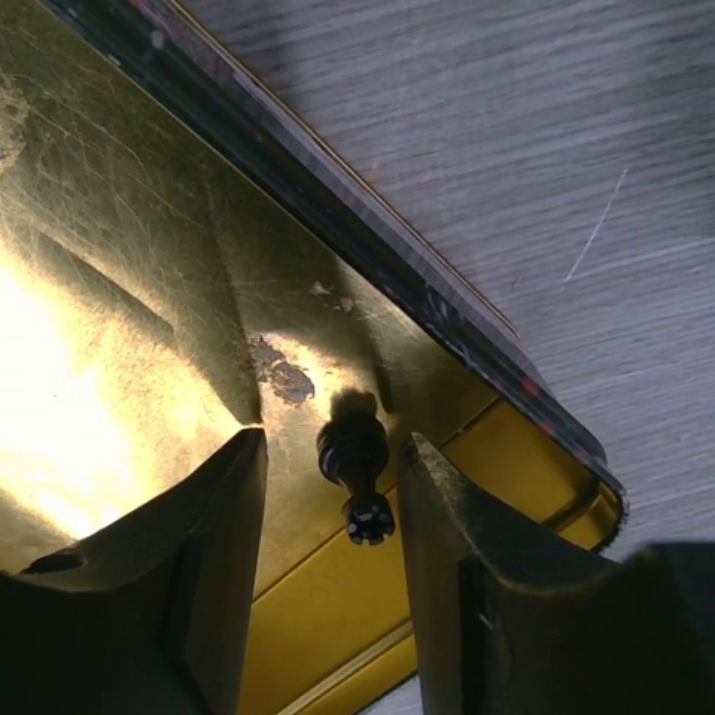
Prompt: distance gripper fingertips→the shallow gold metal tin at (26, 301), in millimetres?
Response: Distance is 71 mm.

